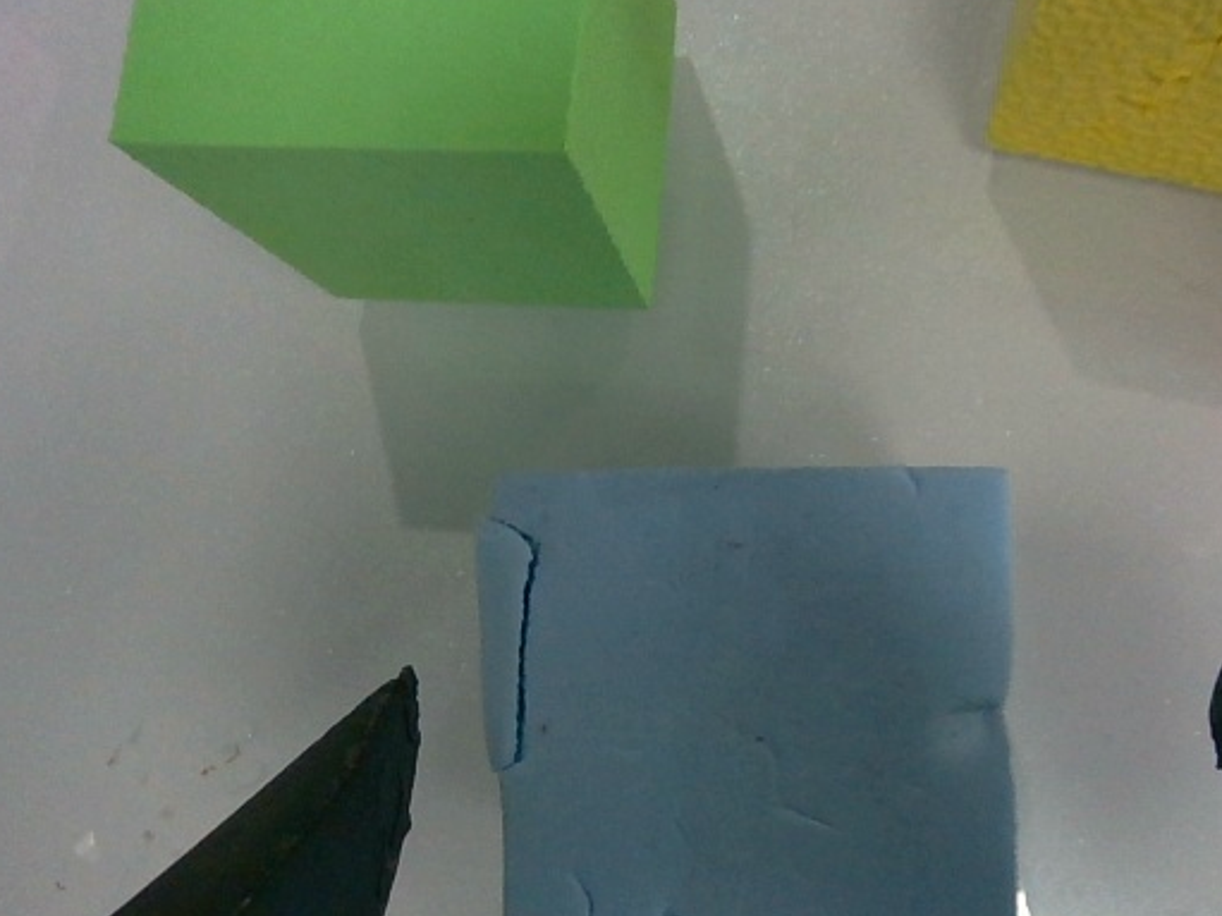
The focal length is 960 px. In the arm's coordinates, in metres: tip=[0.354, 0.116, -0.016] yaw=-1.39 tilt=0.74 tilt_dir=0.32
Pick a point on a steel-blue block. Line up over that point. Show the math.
Steel-blue block: at (756, 740)
Where the gripper would land: (774, 690)
Error right in the image: about -0.002 m
Error up in the image: about -0.006 m
Image right, in the arm's axes = (cos(yaw), sin(yaw)) = (cos(-1.39), sin(-1.39)) = (0.180, -0.984)
Image up, in the arm's axes = (-sin(yaw), cos(yaw)) = (0.984, 0.180)
Move = error right * image right + error up * image up = -0.002 * (0.180, -0.984) + (-0.006) * (0.984, 0.180) = (-0.006, 0.001) m
Goal = tip + move = (0.354, 0.116) + (-0.006, 0.001) = (0.348, 0.117) m
Length of the move = sqrt((-0.006)^2 + 0.001^2) = 0.006 m
Lined up already (within 0.02 m)? 0.006 < 0.02, so yes
